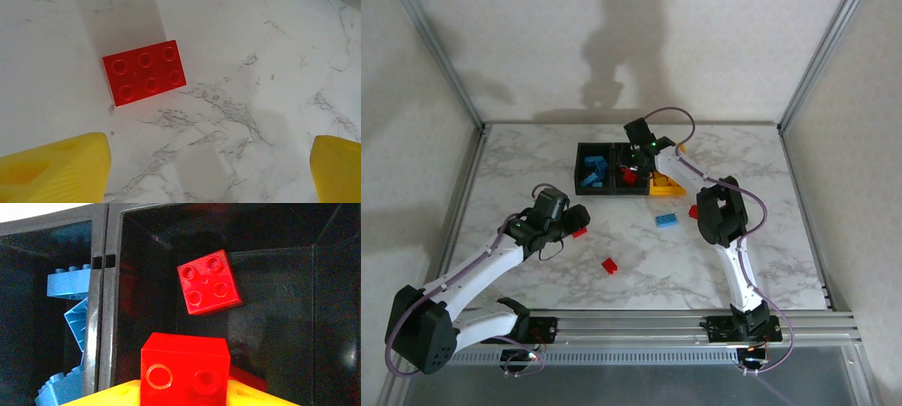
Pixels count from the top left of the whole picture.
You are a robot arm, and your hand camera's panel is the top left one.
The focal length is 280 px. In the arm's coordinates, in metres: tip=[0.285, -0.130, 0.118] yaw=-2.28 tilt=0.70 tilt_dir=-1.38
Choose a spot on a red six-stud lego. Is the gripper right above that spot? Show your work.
Red six-stud lego: at (144, 71)
Going straight down, the gripper lands at: (138, 106)
Error right in the image ≈ -0.002 m
Error up in the image ≈ 0.025 m
Image right, in the arm's axes = (cos(yaw), sin(yaw)) = (cos(-2.28), sin(-2.28)) = (-0.651, -0.759)
Image up, in the arm's axes = (-sin(yaw), cos(yaw)) = (0.759, -0.651)
Move = error right × image right + error up × image up = -0.002 × (-0.651, -0.759) + 0.025 × (0.759, -0.651) = (0.020, -0.015) m
Goal = tip + move = (0.285, -0.130) + (0.020, -0.015) = (0.305, -0.145) m
Distance to move = √(0.020² + (-0.015)²) = 0.025 m
Lined up (within 0.02 m)? 0.025 ≥ 0.02, so no
